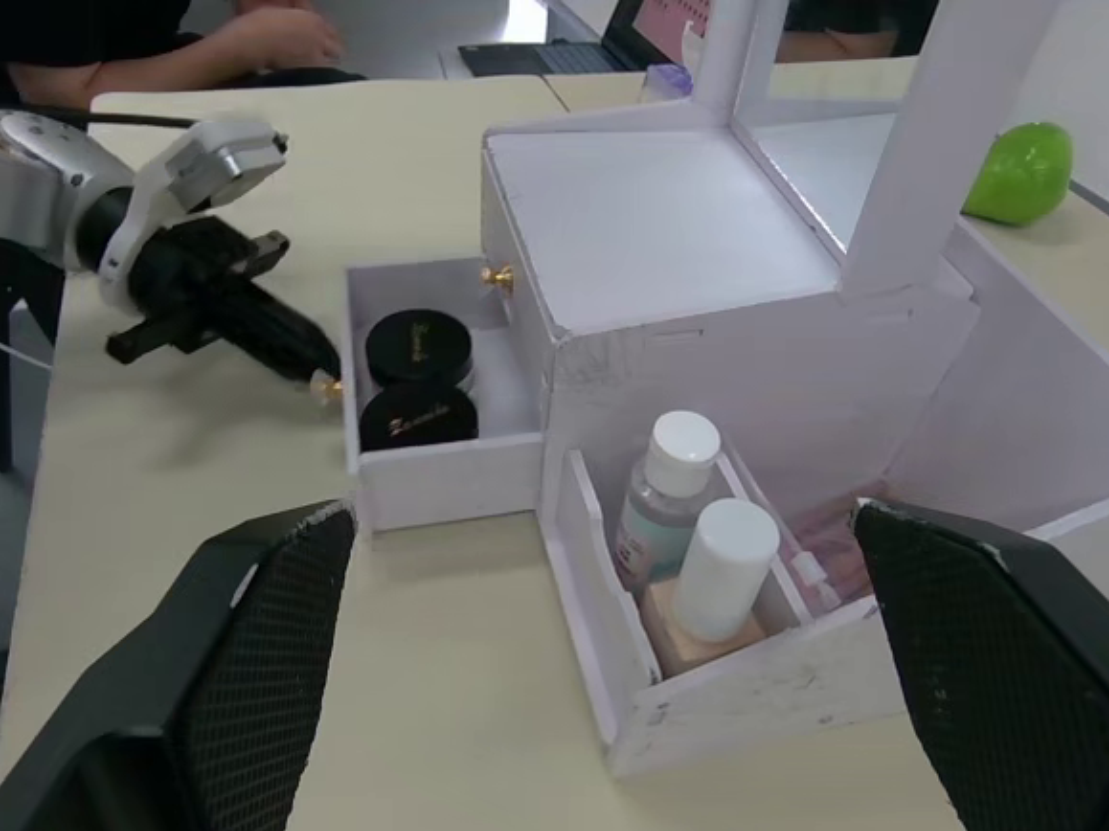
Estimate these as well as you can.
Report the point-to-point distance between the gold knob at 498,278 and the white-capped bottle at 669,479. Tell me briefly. Best guess: 5.3 inches.
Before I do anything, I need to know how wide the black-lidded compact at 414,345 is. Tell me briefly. Something like 2.0 inches.
